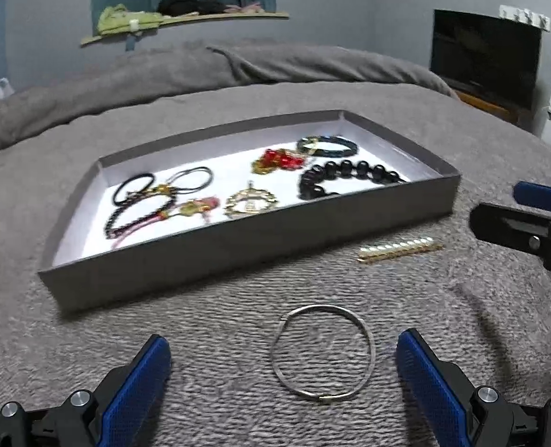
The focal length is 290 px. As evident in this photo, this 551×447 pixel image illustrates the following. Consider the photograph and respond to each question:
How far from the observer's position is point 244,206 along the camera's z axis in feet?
0.737

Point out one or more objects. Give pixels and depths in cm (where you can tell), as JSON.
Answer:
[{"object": "pearl hair clip", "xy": [399, 248], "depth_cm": 17.0}, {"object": "dark screen", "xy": [486, 56], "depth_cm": 103.6}, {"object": "grey tray", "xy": [237, 246], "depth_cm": 15.3}, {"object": "thin silver bangle", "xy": [324, 353]}]

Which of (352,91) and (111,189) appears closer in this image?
(111,189)

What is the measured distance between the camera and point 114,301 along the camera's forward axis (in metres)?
0.145

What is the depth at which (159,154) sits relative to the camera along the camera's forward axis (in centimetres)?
29.1

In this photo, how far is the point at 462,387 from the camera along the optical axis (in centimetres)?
6.4

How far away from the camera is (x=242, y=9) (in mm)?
2010

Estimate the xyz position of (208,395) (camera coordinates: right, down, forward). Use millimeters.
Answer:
(-28, 69, 101)

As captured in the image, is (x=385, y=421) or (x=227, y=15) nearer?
(x=385, y=421)

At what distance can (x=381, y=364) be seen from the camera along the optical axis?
0.109m

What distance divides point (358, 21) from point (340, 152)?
2630 millimetres

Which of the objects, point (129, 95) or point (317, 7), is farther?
point (317, 7)

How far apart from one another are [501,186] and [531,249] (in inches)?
8.54

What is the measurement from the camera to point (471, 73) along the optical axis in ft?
3.857

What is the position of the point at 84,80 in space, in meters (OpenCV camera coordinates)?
(-0.571, -0.447, 0.661)

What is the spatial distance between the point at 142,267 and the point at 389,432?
139 mm

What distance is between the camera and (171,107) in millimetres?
566

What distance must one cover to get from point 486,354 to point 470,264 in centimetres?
6.6
